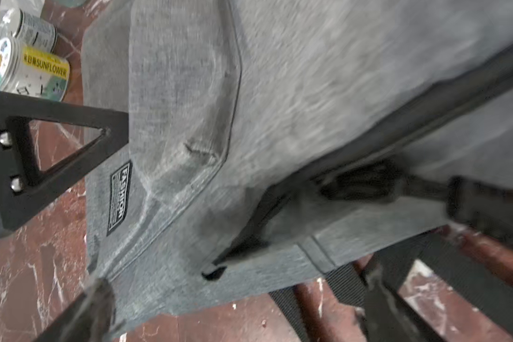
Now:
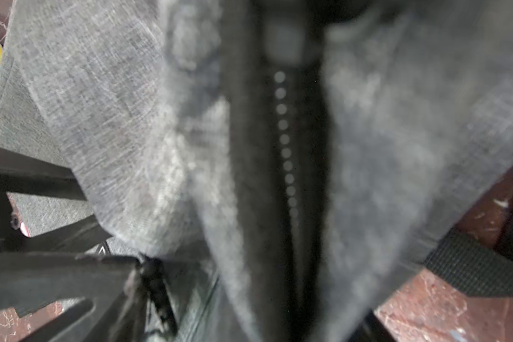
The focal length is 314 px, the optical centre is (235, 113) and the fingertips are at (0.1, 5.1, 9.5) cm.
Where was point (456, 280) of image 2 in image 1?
[508, 327]
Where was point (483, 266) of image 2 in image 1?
out of view
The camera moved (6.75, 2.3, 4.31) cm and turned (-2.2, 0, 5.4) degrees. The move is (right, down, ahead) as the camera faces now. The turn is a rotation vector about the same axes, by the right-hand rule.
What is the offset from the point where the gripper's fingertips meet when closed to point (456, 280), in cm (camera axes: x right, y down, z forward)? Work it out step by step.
Same point in image 1: (508, 327)
Lens distortion: small
Corrected for the turn = (508, 327) rotated by (2.2, 0, -5.4) degrees = (520, 284)
Disparity in x = 520 - 456 = 64 px
Pixels from centre = 520 - 235 = 285 px
Depth = (focal length × move right - pixels from centre × move ahead) / disparity = (314 × 6.75 - 285 × 4.31) / 64 = (2119.5 - 1228.35) / 64 = 891.15 / 64 = 13.9 cm
Right of the camera ≈ 9.8 cm
Down from the camera ≈ 7.0 cm
From the fingertips = (right, down, depth) - fingertips = (9.8, 7.0, 13.9) - (0.1, 5.1, 9.5) = (9.7, 1.9, 4.4) cm
Between the fingers? no
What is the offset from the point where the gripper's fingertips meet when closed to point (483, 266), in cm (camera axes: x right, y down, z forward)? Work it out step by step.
Same point in image 1: out of view, so can't triangulate
Estimated depth ≈ 12.7 cm
Right of the camera ≈ 10.1 cm
Down from the camera ≈ 5.8 cm
From the fingertips = (right, down, depth) - fingertips = (10.1, 5.8, 12.7) - (0.1, 5.1, 9.5) = (10.0, 0.7, 3.2) cm
Between the fingers? no
